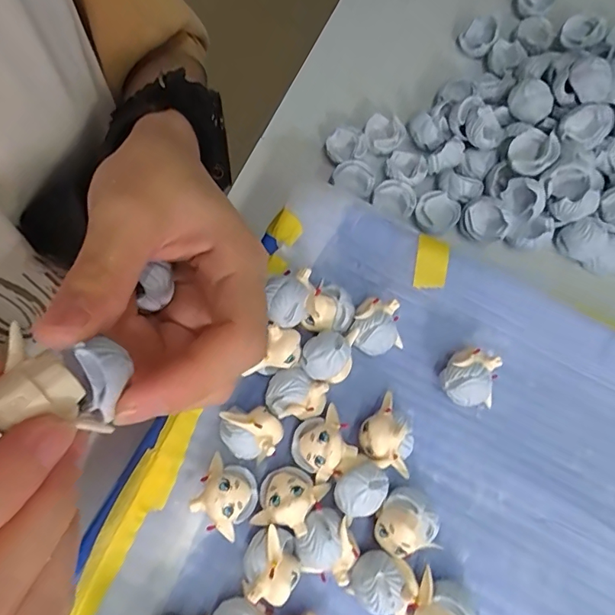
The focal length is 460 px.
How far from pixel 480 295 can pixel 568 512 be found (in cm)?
10.9

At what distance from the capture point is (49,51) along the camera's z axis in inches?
8.07

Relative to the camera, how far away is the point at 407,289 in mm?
240

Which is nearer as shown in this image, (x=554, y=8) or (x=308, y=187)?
(x=308, y=187)

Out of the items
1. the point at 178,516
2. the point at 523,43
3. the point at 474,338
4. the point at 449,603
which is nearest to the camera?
the point at 449,603

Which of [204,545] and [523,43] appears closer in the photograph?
[204,545]

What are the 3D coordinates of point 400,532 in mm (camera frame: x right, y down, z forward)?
(39, 95, 195)

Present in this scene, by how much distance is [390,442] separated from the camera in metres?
0.203

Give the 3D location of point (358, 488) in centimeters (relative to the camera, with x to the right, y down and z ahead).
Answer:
(2.2, 7.7, 19.6)

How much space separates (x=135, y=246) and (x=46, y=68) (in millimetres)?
119

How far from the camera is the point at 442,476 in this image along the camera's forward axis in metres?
0.221

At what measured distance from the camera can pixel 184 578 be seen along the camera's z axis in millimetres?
210

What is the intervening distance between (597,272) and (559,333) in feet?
0.198

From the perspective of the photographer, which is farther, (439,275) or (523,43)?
(523,43)

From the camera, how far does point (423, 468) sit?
0.731 ft

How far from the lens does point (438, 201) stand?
263 mm

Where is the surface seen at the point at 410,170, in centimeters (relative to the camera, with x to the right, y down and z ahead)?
(6.0, -8.0, 26.9)

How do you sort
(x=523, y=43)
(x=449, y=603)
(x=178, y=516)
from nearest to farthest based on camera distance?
(x=449, y=603)
(x=178, y=516)
(x=523, y=43)

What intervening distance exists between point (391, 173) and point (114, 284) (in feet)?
0.582

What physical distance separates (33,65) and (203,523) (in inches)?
8.48

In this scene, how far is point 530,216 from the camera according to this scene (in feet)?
0.814

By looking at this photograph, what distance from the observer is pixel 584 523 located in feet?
0.701

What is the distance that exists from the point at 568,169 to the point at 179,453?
0.235 meters
